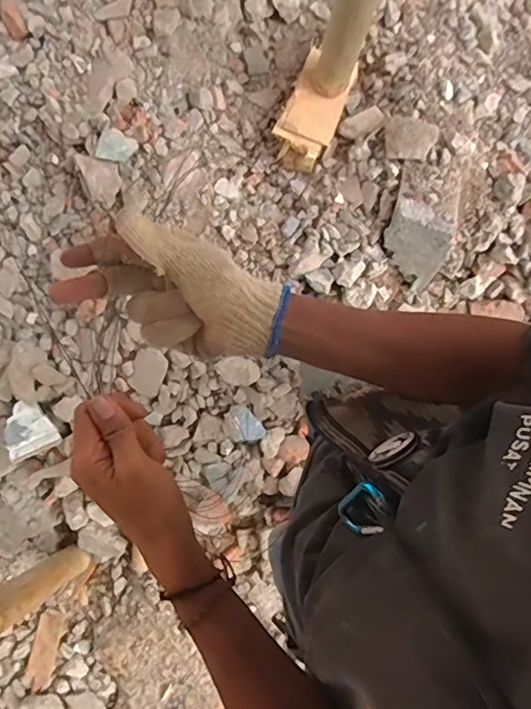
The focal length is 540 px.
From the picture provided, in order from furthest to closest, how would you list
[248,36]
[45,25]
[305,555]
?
1. [248,36]
2. [45,25]
3. [305,555]

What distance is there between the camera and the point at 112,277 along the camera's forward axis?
41.6cm

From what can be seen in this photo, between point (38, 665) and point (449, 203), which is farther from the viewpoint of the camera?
point (38, 665)

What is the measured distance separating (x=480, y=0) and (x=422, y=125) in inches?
13.73

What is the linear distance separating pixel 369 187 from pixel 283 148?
19.5 centimetres

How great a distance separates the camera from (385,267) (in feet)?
3.845

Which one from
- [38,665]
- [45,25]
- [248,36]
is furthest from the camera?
[38,665]

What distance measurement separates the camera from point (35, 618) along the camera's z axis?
136.5 centimetres

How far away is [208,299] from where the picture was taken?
1.275 feet

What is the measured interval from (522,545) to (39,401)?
1.163 meters

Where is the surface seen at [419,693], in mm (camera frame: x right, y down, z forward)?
(68, 150, 239)

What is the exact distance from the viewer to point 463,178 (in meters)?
1.117

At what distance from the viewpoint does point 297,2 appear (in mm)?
1221

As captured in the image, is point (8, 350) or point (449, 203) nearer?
point (449, 203)

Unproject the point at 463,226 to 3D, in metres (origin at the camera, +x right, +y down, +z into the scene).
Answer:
(0.432, -0.280, 1.188)

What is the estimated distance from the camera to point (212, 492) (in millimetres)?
1270

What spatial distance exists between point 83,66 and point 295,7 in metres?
0.495

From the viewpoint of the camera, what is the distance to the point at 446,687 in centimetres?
22.8

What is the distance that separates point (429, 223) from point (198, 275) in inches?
31.23

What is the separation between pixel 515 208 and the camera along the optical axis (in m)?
1.189

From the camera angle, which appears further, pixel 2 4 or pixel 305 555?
pixel 2 4

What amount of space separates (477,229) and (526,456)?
1.035m

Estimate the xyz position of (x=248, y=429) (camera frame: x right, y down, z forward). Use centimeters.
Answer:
(-3.9, 17.4, 126.2)
